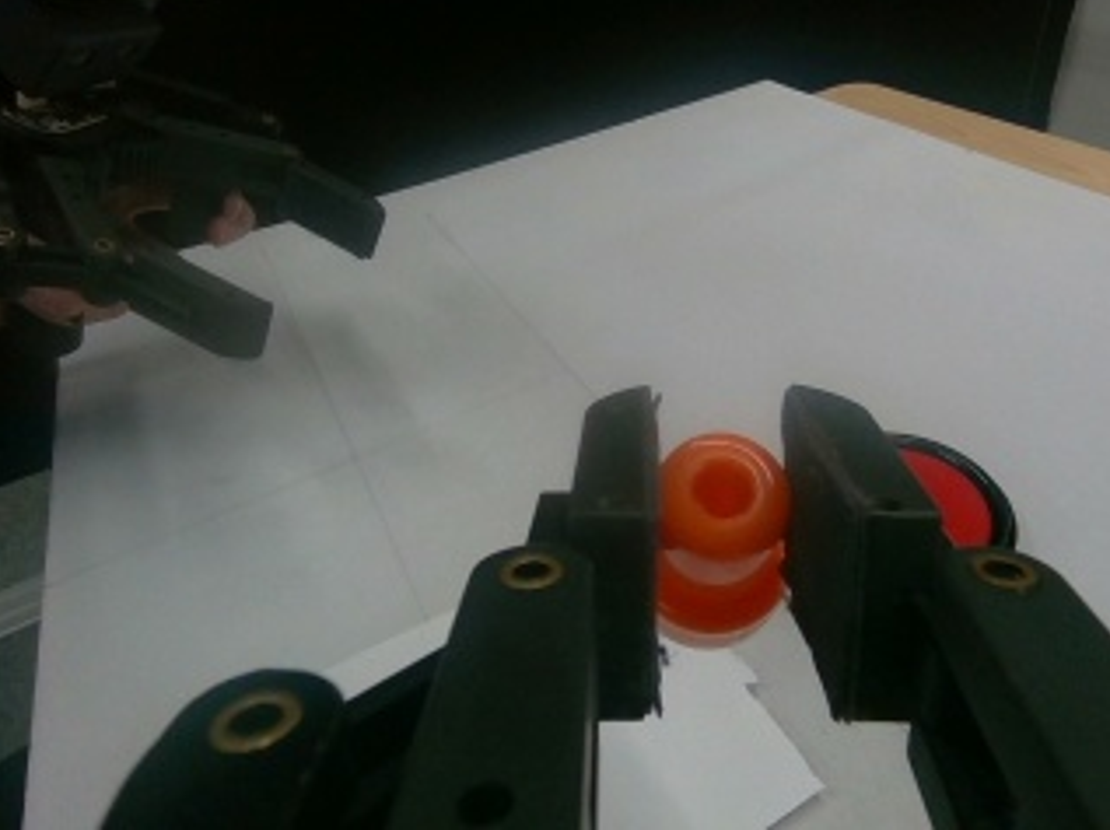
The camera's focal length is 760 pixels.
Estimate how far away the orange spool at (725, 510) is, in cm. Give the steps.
Physical size ≈ 2.6 cm
Opposite edges: (720, 639), (728, 436)
Size in pixels = √((728 − 720)² + (639 − 436)²) = 203 px
Distance = focal length × physical size / size in pixels = 760 × 2.6 / 203 = 9.7 cm
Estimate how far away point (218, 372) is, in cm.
34.6
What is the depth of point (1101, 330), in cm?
30.8
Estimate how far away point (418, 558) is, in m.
0.25
